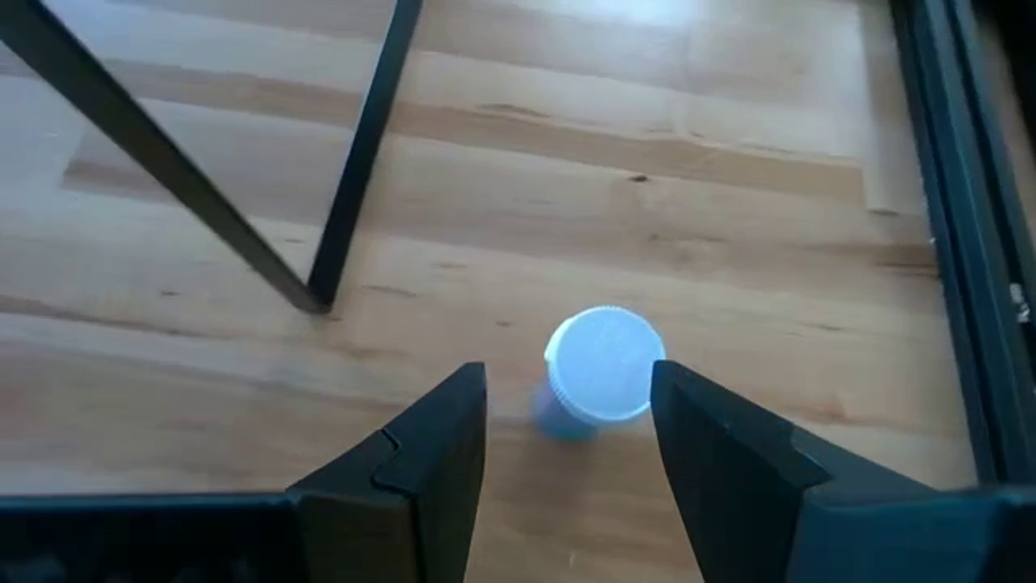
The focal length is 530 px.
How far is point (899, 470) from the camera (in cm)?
17.1
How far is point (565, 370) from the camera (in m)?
0.113
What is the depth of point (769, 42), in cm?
23.4
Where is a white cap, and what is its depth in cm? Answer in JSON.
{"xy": [604, 365], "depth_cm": 11.4}
